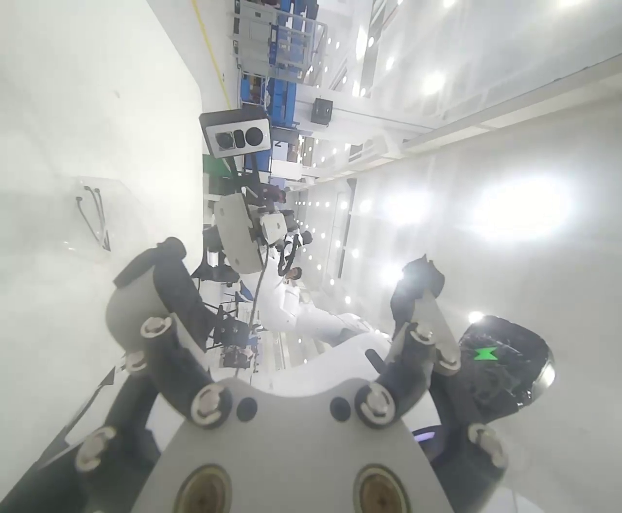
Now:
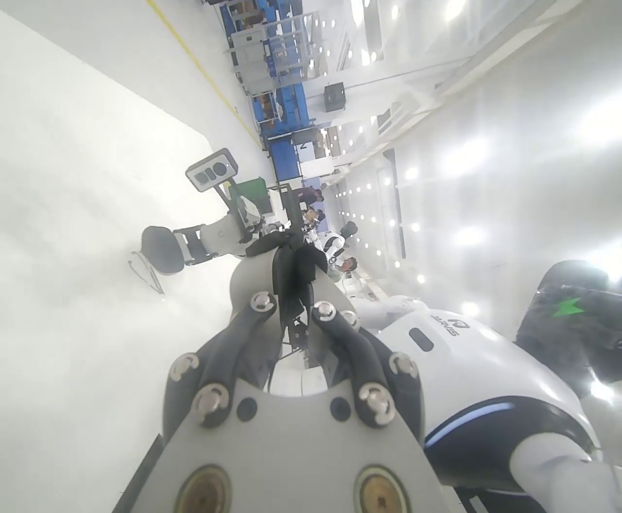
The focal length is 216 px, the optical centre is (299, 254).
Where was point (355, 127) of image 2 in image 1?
[330, 146]
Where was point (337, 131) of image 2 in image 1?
[313, 144]
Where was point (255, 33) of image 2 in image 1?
[265, 12]
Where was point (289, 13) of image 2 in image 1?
[303, 13]
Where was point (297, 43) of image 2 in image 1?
[303, 45]
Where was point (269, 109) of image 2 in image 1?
[257, 93]
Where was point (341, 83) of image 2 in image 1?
[331, 102]
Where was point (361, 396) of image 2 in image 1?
on the gripper
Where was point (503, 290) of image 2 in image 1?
hidden
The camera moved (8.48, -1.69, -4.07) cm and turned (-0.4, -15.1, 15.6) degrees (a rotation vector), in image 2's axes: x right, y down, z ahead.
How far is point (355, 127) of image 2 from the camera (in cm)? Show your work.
In image 1: (330, 146)
Lens distortion: small
With the camera's turn undone = (330, 146) rotated by (0.4, 15.1, -15.6) degrees = (358, 125)
Parallax in x = 358 − 355 = 3 px, too small to triangulate
Depth by eye ≈ 578.5 cm
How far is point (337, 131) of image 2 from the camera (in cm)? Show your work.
In image 1: (313, 144)
Lens distortion: small
With the camera's turn undone = (313, 144) rotated by (0.4, 15.1, -15.6) degrees = (340, 131)
Parallax in x = 340 − 337 = 3 px, too small to triangulate
Depth by eye ≈ 596.8 cm
